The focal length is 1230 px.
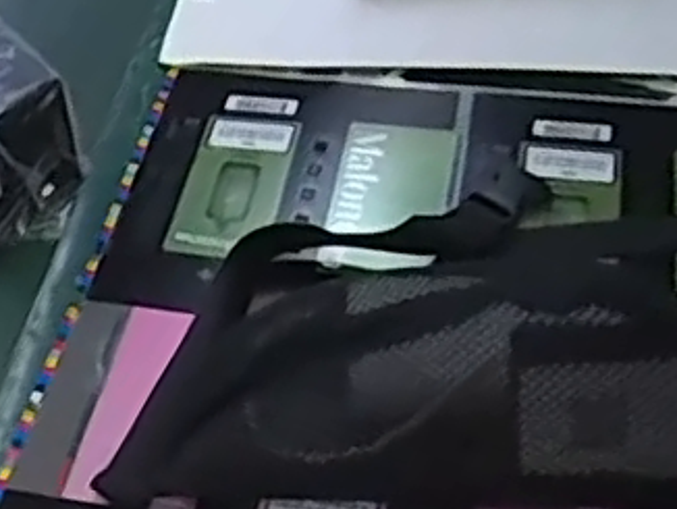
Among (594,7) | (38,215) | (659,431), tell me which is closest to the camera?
(659,431)

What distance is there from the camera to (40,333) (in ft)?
1.999

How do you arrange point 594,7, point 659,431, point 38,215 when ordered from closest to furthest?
point 659,431, point 38,215, point 594,7

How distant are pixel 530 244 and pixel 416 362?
12.6cm

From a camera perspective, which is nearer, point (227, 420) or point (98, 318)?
point (227, 420)

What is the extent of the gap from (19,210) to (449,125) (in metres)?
0.248

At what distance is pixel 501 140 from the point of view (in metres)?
0.707

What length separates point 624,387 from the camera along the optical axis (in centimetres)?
50.6

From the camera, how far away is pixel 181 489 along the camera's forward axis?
516 mm

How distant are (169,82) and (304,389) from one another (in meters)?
0.271

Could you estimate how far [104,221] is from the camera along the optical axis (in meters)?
0.664

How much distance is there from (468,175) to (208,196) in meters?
0.142

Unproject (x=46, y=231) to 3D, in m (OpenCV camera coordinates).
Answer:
(-0.164, -0.013, 0.680)

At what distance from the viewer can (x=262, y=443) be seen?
1.800ft

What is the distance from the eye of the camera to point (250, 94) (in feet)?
2.425

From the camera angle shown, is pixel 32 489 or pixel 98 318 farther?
pixel 98 318

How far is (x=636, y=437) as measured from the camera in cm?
51.0

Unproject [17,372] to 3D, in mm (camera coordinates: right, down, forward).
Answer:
(-157, 58, 588)

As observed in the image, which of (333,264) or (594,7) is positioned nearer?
(333,264)

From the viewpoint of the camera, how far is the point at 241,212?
2.188 feet

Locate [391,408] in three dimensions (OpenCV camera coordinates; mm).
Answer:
(23, 69, 550)

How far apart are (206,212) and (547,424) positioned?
9.61 inches

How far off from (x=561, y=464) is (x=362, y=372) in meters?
0.094
